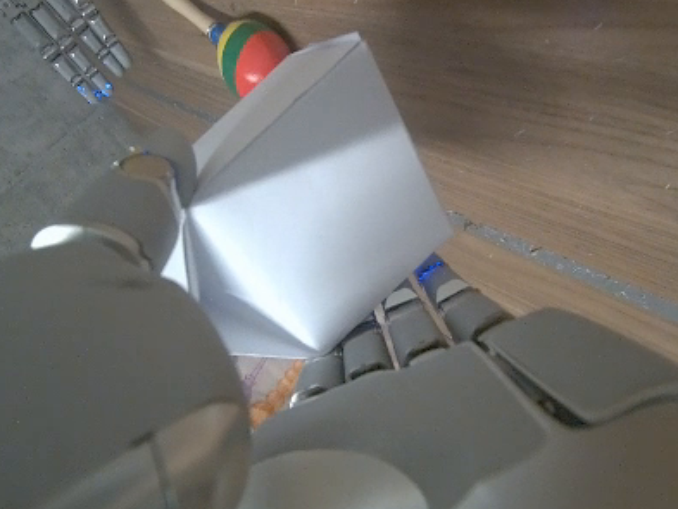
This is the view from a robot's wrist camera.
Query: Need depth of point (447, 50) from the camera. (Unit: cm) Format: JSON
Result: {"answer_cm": 23.7}
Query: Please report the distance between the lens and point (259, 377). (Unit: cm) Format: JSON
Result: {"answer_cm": 60.3}
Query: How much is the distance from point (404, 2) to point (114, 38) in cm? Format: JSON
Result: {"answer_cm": 38.1}
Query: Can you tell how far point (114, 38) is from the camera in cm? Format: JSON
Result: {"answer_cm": 46.4}
